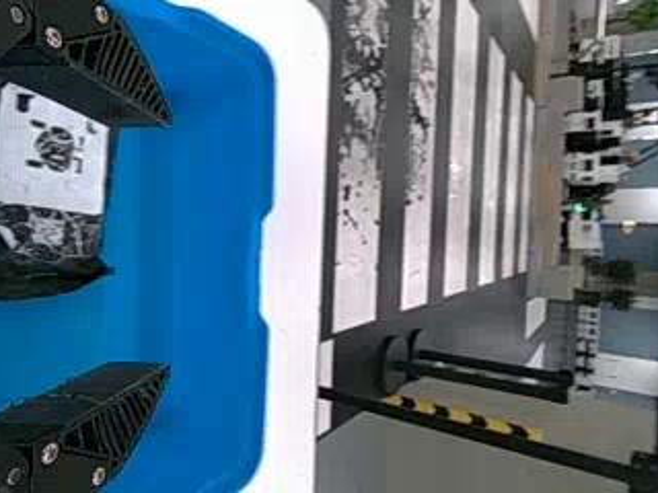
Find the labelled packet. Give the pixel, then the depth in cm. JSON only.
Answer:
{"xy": [48, 190], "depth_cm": 23.6}

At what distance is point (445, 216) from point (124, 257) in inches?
118.22

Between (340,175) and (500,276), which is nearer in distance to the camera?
(340,175)

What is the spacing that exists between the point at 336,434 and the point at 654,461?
4.001 feet

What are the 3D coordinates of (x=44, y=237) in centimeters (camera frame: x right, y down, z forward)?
(-15.1, -0.5, 23.4)

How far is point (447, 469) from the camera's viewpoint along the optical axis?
7.442 ft

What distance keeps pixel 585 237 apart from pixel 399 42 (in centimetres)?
756.1

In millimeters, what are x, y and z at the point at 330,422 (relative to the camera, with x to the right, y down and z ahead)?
(5, 792, 2001)

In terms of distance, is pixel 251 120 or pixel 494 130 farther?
pixel 494 130

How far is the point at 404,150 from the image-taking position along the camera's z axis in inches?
98.87

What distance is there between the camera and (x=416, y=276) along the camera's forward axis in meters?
2.771

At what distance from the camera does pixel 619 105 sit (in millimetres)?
8478

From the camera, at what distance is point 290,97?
45.8 cm

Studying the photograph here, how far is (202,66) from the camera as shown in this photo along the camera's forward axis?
0.310m

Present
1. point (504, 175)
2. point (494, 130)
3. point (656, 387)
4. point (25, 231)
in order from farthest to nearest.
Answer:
point (656, 387)
point (504, 175)
point (494, 130)
point (25, 231)

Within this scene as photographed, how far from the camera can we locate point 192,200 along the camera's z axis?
339mm

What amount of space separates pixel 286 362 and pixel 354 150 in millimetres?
1691

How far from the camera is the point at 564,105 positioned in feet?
19.826
